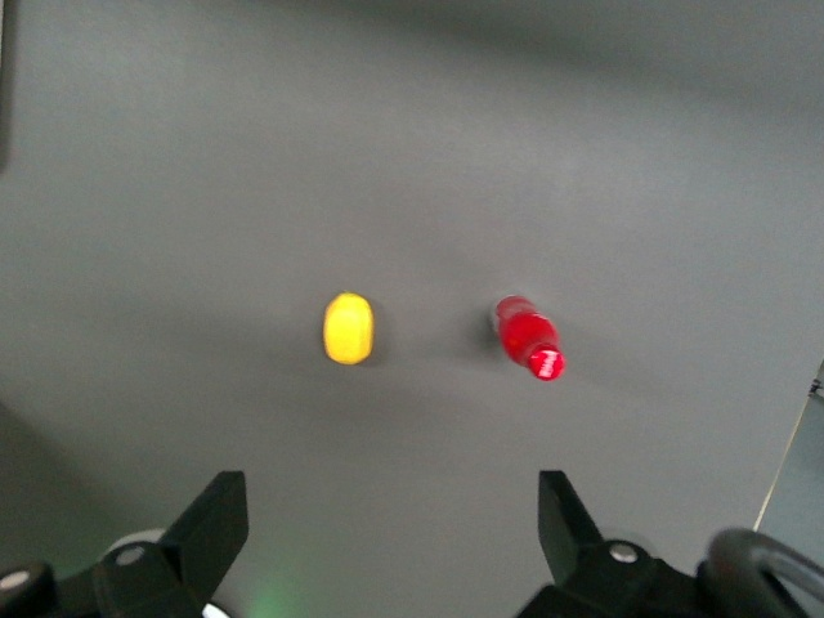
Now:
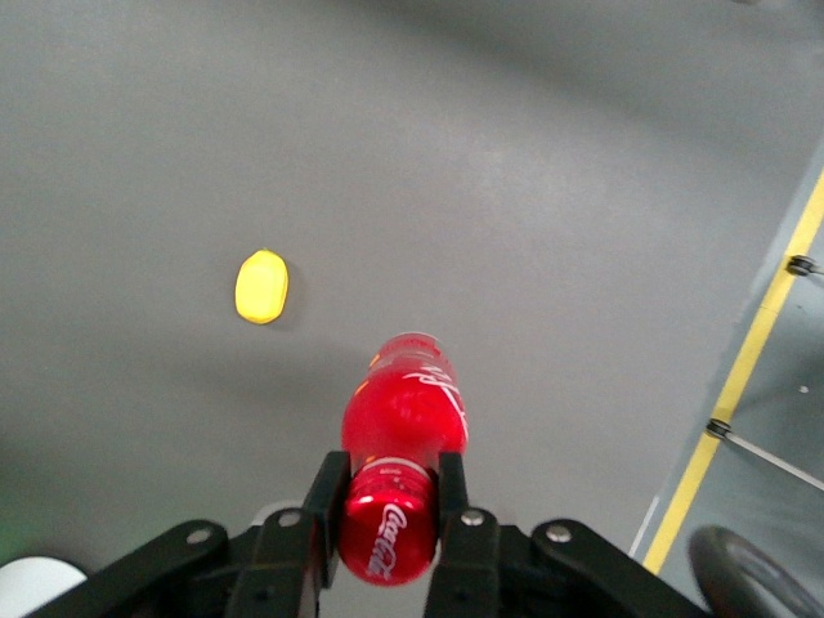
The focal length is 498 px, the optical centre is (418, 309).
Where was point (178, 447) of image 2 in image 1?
[286, 488]
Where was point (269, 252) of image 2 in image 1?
[352, 294]
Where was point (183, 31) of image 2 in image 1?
[237, 85]
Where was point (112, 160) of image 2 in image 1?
[187, 223]
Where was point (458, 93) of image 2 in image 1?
[522, 103]
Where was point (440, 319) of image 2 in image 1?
hidden
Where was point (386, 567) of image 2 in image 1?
moved
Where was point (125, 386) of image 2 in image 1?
[229, 437]
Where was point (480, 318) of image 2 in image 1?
[569, 330]
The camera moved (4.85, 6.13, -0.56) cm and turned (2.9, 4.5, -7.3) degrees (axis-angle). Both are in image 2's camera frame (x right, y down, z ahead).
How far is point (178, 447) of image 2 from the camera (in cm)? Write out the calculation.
In image 1: (286, 488)
Lens distortion: small
Corrected for the turn = (286, 488) rotated by (-2.9, -4.5, 7.3) degrees = (216, 500)
Shift in y = 500 - 447 = 53 px
Pixels from centre = 500 - 309 = 191 px
Depth = (focal length * move down - pixels from centre * move ahead) / shift = (498 * 6.13 - 191 * (-0.56)) / 53 = (3052.74 - (-106.96)) / 53 = 3159.7 / 53 = 59.6 cm
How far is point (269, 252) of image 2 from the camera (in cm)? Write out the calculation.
In image 1: (352, 294)
Lens distortion: small
Corrected for the turn = (352, 294) rotated by (-2.9, -4.5, 7.3) degrees = (313, 308)
Shift in y = 308 - 252 = 56 px
Pixels from centre = 308 - 309 = -1 px
Depth = (focal length * move down - pixels from centre * move ahead) / shift = (498 * 6.13 - (-1) * (-0.56)) / 56 = (3052.74 - 0.56) / 56 = 3052.18 / 56 = 54.5 cm
